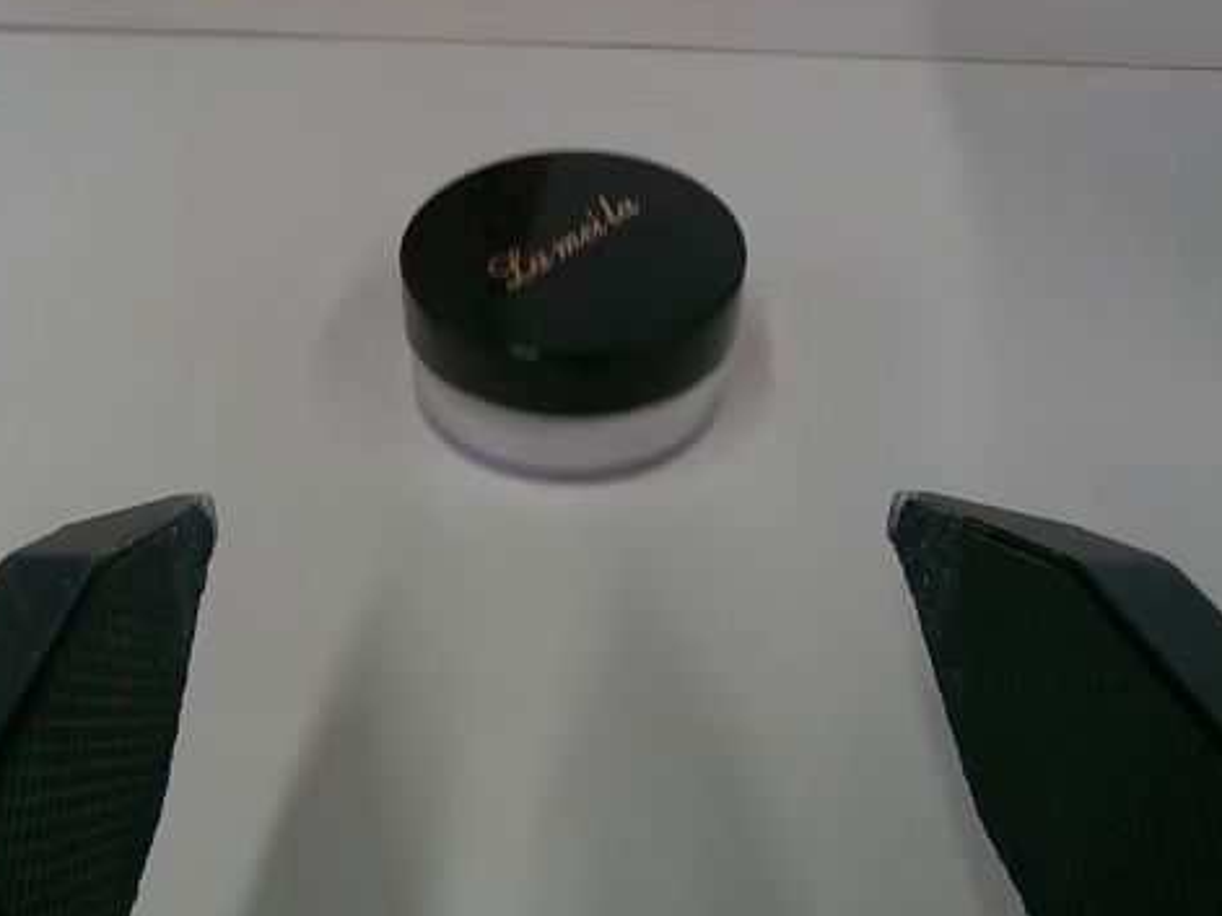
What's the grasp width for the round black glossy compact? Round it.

Roughly 2 inches.

